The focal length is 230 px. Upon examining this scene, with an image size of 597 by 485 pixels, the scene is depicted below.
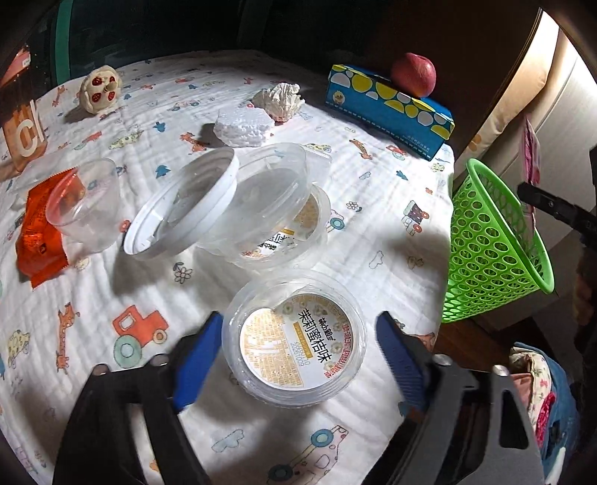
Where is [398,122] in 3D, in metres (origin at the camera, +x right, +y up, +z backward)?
(0.166, 0.217, -0.307)

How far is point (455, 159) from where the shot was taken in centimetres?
41.5

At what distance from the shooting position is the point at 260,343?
0.347ft

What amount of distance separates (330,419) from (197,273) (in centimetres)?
12.4

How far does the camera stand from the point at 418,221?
0.733 ft

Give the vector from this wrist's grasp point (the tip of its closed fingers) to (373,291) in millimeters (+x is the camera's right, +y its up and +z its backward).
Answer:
(56, 7, -32)

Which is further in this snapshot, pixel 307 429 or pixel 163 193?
pixel 163 193

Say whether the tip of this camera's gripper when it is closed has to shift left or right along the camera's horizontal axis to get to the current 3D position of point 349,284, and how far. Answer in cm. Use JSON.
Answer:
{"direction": "right", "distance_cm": 3.7}

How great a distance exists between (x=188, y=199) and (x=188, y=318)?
81 millimetres

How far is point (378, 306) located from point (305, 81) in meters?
0.519

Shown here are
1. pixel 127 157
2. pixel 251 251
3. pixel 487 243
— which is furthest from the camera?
pixel 487 243

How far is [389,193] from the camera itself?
0.237 meters

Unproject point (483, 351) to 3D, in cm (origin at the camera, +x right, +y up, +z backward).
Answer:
(98.8, -51.8, -84.2)

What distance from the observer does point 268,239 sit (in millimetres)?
128

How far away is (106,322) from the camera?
105 mm

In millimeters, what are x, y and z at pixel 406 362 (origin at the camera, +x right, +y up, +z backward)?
(42, -42, -74)

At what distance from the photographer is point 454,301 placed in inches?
12.55

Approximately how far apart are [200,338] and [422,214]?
0.247m

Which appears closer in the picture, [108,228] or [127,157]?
[108,228]

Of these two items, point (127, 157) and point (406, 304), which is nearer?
point (406, 304)

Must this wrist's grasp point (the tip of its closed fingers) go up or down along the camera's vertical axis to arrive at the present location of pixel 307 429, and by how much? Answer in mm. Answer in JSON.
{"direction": "down", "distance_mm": 65}

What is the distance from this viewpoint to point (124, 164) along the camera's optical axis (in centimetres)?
17.6

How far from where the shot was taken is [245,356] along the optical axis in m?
0.096

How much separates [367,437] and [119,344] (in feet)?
0.537

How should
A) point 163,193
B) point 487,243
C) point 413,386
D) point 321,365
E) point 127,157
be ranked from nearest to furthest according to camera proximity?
point 413,386, point 321,365, point 163,193, point 127,157, point 487,243

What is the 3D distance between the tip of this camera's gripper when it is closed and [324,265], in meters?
0.049

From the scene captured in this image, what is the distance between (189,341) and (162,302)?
60 millimetres
